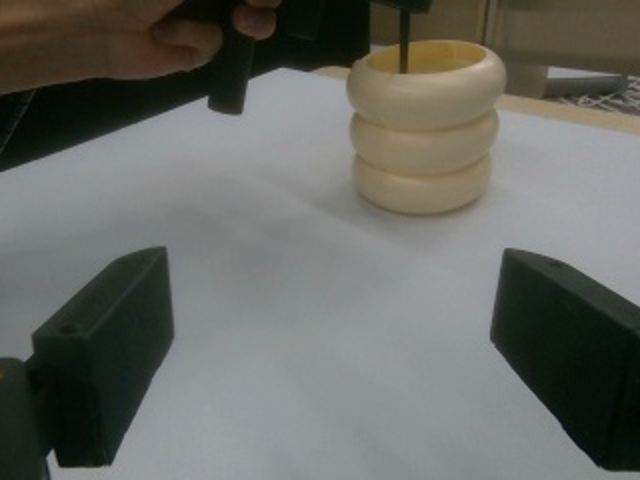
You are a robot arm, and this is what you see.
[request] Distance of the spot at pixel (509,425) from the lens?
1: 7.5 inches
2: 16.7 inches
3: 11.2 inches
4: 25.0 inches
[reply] 1
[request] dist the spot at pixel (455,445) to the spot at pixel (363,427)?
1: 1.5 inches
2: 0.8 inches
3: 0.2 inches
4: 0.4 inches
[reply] 1
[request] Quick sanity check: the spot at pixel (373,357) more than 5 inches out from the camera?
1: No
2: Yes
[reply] 2
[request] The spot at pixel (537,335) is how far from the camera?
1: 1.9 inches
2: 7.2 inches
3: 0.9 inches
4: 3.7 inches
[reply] 4
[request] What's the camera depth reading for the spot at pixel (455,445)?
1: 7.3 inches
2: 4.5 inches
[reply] 1
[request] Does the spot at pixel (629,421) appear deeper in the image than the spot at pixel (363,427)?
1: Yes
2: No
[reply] 2
